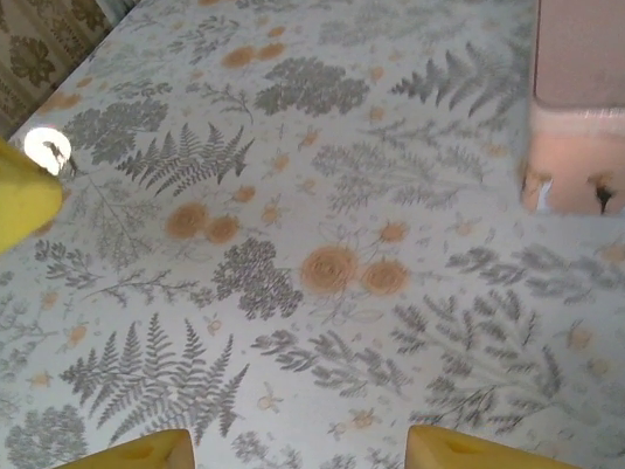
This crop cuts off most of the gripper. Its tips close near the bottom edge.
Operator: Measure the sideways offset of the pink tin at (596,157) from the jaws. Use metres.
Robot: right: 0.170
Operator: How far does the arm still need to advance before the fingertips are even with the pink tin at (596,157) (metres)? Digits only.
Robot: 0.187
